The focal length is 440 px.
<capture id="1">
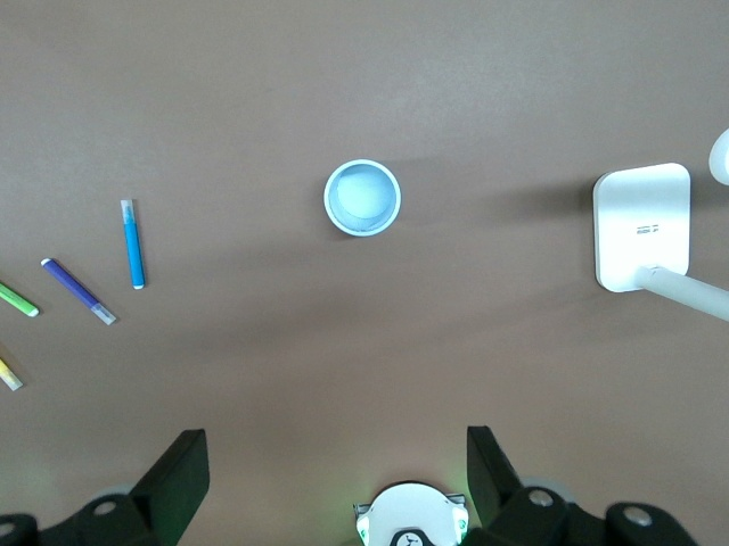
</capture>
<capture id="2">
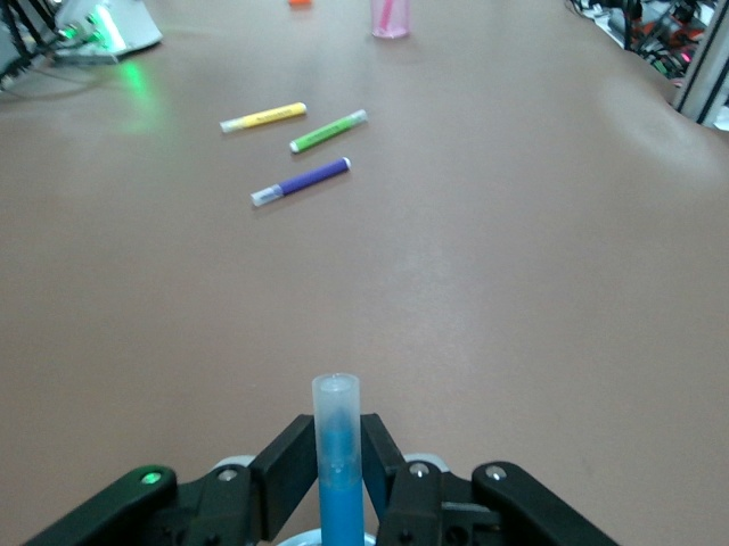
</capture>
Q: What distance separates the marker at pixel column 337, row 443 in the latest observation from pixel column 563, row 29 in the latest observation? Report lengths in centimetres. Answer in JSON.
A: {"answer_cm": 100.9}
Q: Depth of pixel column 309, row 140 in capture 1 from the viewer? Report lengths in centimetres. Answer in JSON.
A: {"answer_cm": 59.6}
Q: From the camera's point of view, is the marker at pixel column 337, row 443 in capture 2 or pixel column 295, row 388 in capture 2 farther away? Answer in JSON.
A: {"answer": "pixel column 295, row 388 in capture 2"}
